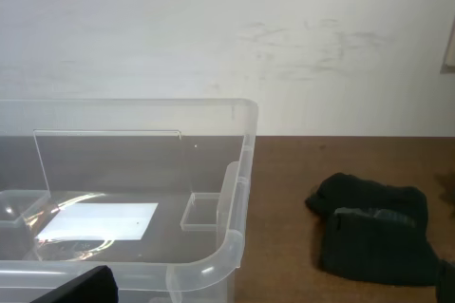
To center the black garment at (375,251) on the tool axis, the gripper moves 11.2 cm right and 13.0 cm down.
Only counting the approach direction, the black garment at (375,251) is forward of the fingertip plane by 17.4 cm.
